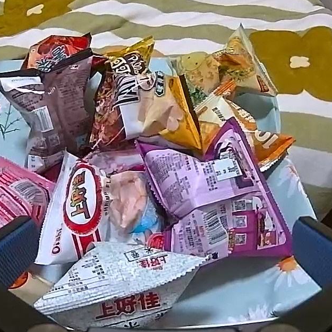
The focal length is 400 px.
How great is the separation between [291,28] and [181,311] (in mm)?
838

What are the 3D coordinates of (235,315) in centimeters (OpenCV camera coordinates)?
(6.1, 13.3, 33.0)

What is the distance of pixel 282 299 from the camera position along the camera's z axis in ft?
1.07

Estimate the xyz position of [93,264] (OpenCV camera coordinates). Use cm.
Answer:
(-5.0, 6.9, 26.5)

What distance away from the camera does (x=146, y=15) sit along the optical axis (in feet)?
3.20

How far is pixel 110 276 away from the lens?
0.26 meters

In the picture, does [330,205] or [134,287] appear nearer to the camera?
[134,287]

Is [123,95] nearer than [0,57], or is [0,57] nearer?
[123,95]

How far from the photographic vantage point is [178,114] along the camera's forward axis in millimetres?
395

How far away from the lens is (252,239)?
334 mm

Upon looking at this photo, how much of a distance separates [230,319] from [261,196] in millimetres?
113

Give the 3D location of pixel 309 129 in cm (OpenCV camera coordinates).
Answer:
(29.2, -7.1, 76.5)

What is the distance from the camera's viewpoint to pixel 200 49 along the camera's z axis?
2.928 feet

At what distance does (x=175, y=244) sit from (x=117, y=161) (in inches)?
4.28

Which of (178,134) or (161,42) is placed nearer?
(178,134)

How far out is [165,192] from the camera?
0.34 meters

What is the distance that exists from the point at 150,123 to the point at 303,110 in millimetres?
491

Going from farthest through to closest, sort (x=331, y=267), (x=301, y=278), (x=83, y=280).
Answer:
(x=301, y=278), (x=83, y=280), (x=331, y=267)

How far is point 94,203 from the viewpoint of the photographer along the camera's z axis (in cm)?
33.0

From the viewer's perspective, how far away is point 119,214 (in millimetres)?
341

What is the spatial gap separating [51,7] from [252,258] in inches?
34.82

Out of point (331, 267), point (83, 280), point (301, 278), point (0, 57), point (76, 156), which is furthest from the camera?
point (0, 57)

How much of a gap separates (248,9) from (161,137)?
0.75 meters
